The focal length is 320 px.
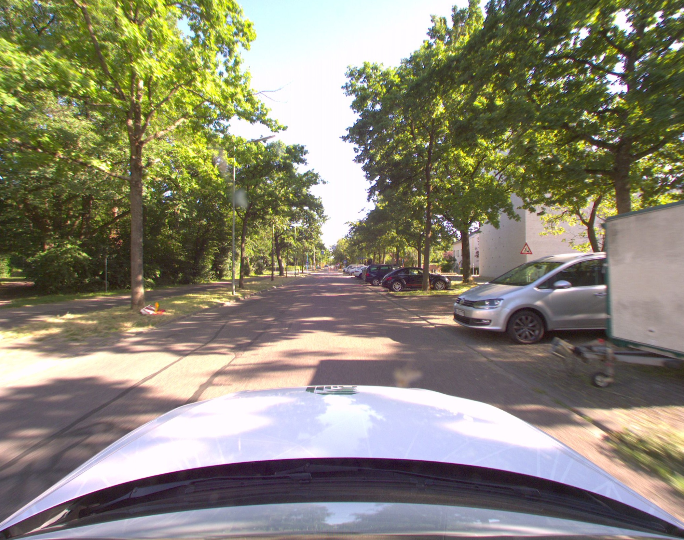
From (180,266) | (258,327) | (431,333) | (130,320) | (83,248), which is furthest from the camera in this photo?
(180,266)

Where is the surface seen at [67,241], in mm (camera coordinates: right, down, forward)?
(-17338, -1788, 19011)

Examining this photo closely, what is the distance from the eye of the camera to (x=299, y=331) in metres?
7.51

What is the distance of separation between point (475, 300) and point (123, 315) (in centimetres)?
964

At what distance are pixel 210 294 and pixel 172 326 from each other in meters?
8.81

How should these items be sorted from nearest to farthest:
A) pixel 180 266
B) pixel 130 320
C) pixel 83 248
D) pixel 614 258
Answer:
pixel 614 258, pixel 130 320, pixel 83 248, pixel 180 266

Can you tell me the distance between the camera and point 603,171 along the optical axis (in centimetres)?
1073

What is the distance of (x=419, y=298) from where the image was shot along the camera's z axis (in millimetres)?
15151

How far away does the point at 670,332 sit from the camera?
414cm

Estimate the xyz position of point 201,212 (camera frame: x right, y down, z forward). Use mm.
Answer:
(-10193, -4098, 22238)

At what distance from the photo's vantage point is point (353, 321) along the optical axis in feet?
29.3

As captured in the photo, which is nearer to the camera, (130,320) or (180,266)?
(130,320)

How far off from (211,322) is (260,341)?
3.23 metres

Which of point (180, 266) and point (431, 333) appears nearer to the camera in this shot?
point (431, 333)

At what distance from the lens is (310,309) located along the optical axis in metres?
11.6

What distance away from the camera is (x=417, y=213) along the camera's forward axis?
62.4 ft

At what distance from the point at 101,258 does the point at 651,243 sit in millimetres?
24132

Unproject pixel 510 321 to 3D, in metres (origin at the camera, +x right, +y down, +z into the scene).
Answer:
(3.21, 0.97, 6.23)

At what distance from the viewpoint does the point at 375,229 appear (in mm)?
29291

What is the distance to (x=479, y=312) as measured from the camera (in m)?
6.43

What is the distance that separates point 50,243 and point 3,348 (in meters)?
14.8

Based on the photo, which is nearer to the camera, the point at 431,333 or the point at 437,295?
the point at 431,333

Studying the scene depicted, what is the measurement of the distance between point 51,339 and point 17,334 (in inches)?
36.6
